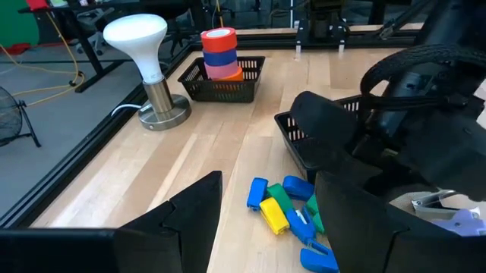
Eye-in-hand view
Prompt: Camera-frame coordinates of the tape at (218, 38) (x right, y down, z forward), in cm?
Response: (-4.7, -17.7, 42.7)

